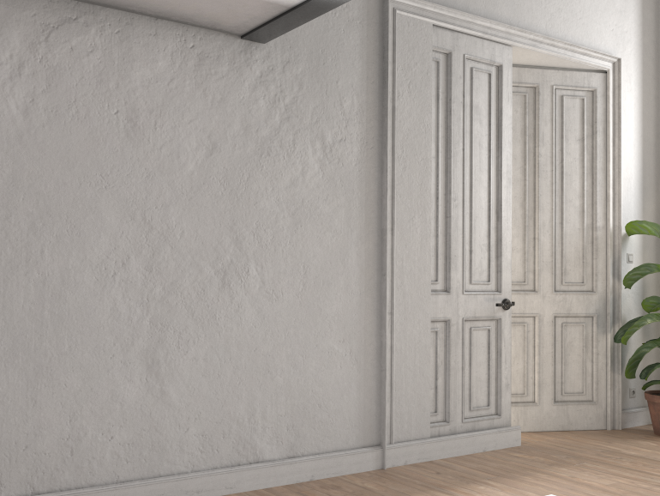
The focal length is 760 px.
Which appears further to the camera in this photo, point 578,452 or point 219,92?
point 578,452

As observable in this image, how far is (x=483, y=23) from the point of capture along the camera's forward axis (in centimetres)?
522

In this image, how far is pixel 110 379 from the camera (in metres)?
3.68

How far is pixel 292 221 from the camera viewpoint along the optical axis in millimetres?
4316

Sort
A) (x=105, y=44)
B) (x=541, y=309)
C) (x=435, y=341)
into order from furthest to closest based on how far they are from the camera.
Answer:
(x=541, y=309), (x=435, y=341), (x=105, y=44)

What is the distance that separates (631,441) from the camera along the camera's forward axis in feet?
18.0

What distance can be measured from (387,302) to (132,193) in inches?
66.5

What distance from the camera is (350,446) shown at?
450cm

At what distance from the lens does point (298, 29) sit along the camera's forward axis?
4381mm

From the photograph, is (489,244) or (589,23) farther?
(589,23)

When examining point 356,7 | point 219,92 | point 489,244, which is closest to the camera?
point 219,92

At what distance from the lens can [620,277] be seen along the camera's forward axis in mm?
5999

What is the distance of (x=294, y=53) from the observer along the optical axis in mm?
4361

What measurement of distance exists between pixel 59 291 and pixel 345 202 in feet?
5.72

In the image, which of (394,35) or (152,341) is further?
(394,35)

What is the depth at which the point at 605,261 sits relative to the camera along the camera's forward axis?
19.7 ft

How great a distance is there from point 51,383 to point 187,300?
2.56ft

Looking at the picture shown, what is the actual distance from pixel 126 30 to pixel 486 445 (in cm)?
344

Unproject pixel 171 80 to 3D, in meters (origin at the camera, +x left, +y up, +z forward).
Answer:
(0.82, 0.86, 3.92)

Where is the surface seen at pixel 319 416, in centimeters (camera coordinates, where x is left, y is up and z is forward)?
(6, -97, 438)

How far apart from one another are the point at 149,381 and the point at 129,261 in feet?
2.01

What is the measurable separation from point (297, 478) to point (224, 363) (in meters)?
0.81

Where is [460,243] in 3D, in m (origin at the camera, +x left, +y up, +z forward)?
(-0.87, 0.03, 5.10)
